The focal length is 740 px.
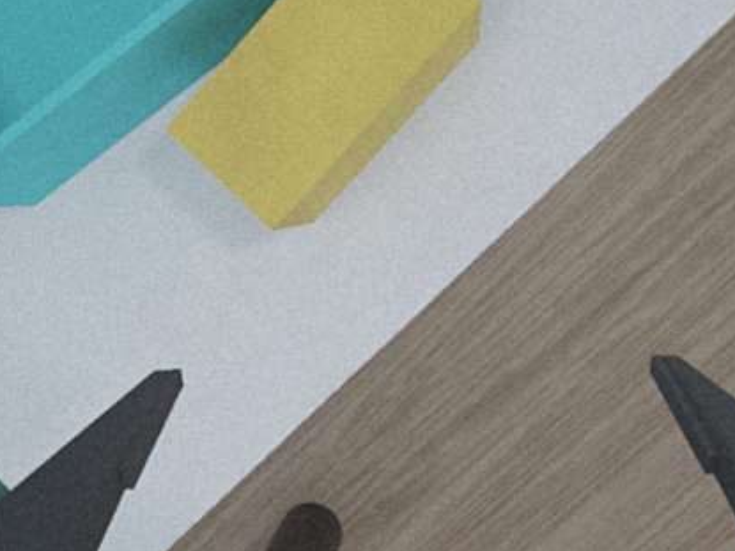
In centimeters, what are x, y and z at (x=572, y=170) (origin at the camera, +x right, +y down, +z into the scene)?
(27.3, -13.9, 96.5)

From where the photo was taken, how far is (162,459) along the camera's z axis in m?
0.42

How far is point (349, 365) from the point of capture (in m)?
0.40

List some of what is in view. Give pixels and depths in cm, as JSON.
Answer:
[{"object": "block", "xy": [332, 69], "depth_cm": 30.4}]

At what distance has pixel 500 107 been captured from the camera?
377 millimetres

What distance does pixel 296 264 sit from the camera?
40.1 cm

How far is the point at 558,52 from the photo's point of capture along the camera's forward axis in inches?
14.58

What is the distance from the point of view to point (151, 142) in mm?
404

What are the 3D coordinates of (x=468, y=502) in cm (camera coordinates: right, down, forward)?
(14.1, 31.3, 103.3)

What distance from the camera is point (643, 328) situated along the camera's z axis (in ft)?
3.20

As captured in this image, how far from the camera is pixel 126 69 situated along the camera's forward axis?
33.2cm
